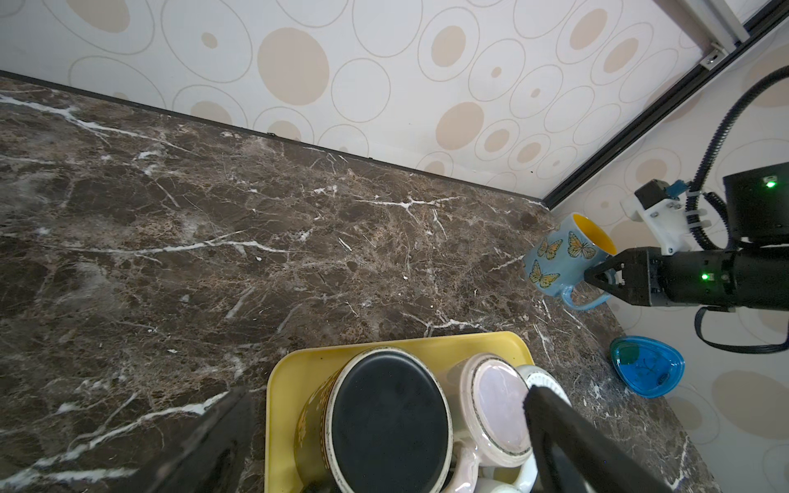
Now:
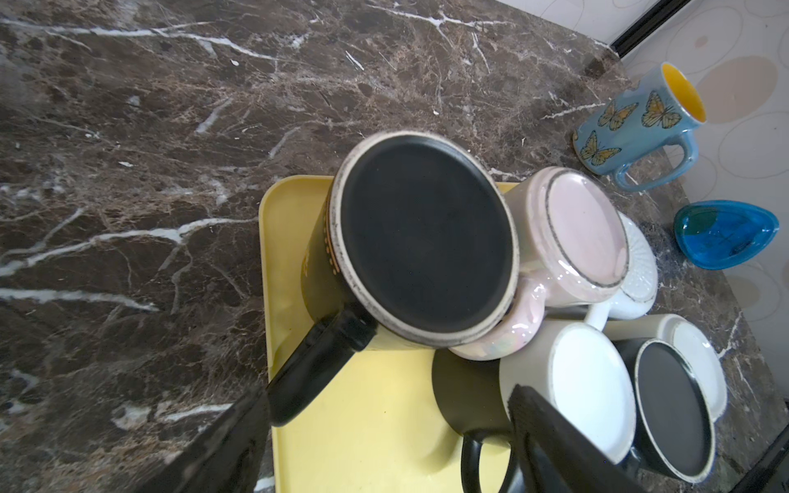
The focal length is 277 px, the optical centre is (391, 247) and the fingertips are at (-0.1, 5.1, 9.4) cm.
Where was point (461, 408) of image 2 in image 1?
out of view
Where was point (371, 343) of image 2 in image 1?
out of view
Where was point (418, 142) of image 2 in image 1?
[387, 357]
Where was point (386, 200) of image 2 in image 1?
[361, 406]
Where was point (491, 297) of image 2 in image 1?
[432, 474]
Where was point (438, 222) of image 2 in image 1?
[397, 417]
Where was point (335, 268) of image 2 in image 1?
[327, 465]
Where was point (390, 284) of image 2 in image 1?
[362, 474]
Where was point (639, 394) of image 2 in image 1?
out of view
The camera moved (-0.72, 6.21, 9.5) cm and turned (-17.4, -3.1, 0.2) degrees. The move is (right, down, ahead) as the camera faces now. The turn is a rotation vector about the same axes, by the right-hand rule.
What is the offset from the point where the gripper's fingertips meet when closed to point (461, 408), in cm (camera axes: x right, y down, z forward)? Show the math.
Same point in image 1: out of view, so can't triangulate
Depth ≈ 20.1 cm
Right of the camera ≈ 5.1 cm
Down from the camera ≈ 11.0 cm
Offset = (right, down, depth) − fingertips = (5.1, 11.0, 20.1) − (-0.1, 5.1, 9.4) = (5.2, 5.9, 10.7) cm
Would the fingertips close on that exact spot? no
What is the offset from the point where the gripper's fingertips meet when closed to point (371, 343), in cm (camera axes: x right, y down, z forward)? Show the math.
Same point in image 1: out of view, so can't triangulate
Depth ≈ 13.2 cm
Right of the camera ≈ -0.9 cm
Down from the camera ≈ 4.3 cm
Offset = (right, down, depth) − fingertips = (-0.9, 4.3, 13.2) − (-0.1, 5.1, 9.4) = (-0.8, -0.8, 3.8) cm
Would the fingertips close on that exact spot? no
